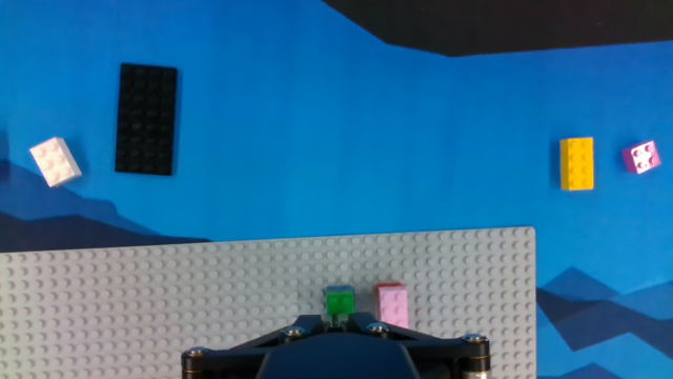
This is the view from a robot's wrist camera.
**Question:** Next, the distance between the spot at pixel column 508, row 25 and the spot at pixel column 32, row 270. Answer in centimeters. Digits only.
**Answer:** 32.6

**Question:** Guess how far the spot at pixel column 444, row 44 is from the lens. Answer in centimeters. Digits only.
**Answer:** 29.6

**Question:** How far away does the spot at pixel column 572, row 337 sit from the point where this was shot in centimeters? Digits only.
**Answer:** 31.5

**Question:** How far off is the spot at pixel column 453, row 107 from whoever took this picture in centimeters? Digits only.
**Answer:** 29.9

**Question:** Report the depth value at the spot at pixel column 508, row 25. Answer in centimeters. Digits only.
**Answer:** 29.8

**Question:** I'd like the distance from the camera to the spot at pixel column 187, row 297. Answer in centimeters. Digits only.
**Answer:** 29.2

